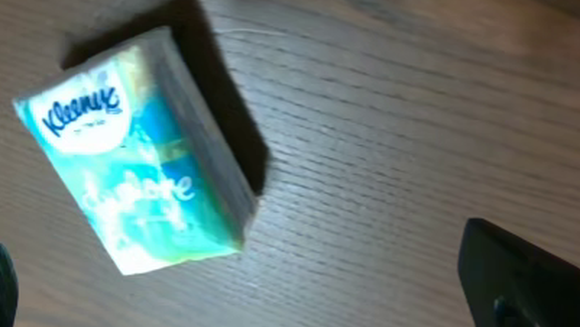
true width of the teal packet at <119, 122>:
52 mm
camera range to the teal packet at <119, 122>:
135 mm
